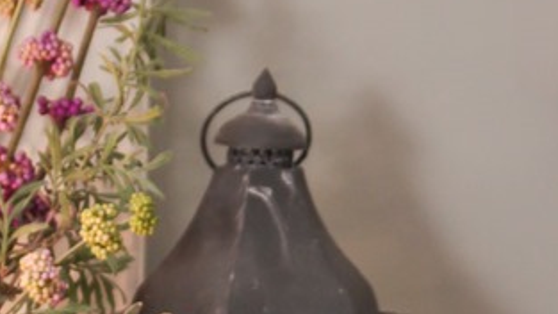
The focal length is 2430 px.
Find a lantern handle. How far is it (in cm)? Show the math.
Pixel: (246, 95)
Endpoints: (202, 127), (311, 127)
Size in pixels = 311 - 202 = 109 px
Physical size ≈ 7.3 cm
Depth = focal length · physical size / size in pixels = 2430 · 7.3 / 109 = 162.7 cm
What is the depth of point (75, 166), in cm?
147.9
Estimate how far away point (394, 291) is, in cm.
174.3
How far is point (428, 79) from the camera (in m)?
1.738
